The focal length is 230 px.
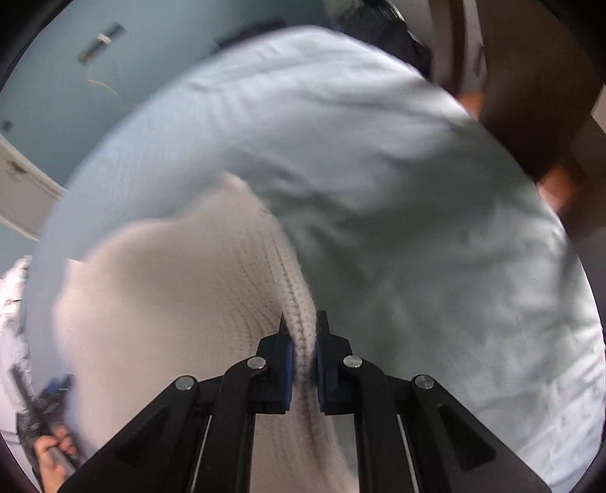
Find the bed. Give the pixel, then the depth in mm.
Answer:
(417,190), 202 mm

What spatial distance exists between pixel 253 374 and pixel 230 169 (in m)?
0.233

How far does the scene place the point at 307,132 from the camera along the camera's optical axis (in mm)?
252

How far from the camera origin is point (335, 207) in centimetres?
20.9

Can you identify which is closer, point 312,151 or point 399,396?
point 399,396

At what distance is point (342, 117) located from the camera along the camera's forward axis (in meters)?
0.253

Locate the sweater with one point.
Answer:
(189, 288)

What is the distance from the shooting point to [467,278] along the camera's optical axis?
16.6 centimetres

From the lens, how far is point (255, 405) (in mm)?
66

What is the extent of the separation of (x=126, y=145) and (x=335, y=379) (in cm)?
58.7

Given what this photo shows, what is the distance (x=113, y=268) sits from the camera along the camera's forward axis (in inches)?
8.26

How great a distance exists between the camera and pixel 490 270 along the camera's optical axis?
163 millimetres

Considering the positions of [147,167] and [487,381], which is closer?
[487,381]

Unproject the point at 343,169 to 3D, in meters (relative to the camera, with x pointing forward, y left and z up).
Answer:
(0.223, -0.041, 0.094)

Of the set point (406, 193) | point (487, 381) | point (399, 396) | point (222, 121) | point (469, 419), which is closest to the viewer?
point (469, 419)

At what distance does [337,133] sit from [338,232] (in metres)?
0.132

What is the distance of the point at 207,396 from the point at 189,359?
0.379 ft

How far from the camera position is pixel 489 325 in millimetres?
149

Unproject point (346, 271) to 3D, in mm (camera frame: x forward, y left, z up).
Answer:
(187, -34, -8)
